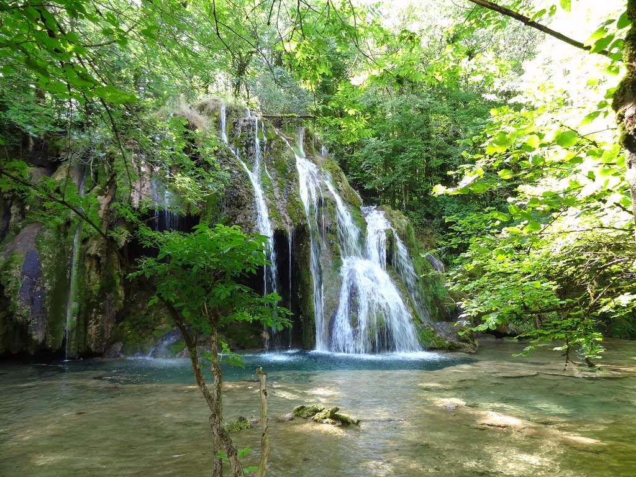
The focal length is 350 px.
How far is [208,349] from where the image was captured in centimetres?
1037

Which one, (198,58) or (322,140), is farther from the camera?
(322,140)

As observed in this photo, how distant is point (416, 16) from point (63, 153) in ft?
48.9

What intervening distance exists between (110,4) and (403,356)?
937 centimetres

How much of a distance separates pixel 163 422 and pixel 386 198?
17556 millimetres

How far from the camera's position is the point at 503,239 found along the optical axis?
9.28 ft

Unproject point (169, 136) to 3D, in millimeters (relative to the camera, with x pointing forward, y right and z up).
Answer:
(4980, -2122, 1464)

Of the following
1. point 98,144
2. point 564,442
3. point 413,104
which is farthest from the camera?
point 413,104

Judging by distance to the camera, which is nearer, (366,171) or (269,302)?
(269,302)

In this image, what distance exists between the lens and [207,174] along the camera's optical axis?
6.37 m

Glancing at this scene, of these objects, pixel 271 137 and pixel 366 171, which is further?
pixel 366 171

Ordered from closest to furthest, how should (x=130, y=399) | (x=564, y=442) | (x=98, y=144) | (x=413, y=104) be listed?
(x=564, y=442)
(x=130, y=399)
(x=98, y=144)
(x=413, y=104)

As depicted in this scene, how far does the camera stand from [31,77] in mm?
3777

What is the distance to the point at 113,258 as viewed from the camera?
32.9 ft

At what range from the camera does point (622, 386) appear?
597cm

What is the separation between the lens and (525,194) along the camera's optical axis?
2.88 meters

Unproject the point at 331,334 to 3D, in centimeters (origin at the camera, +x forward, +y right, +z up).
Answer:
(1062, 41, -293)

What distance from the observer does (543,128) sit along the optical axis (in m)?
2.06

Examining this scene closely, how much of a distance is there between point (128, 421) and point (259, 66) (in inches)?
553

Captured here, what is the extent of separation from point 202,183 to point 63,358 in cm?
612

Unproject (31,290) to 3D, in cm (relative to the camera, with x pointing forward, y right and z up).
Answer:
(869, -715, -131)

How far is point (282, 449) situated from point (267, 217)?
8263 millimetres

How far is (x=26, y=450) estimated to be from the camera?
3.40 meters
